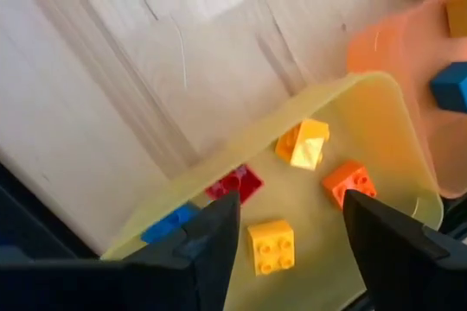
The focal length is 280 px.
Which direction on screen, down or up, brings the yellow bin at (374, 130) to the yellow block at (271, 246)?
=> Down
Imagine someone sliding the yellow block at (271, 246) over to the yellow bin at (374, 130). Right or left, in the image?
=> Right
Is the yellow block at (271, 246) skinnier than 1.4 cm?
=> No
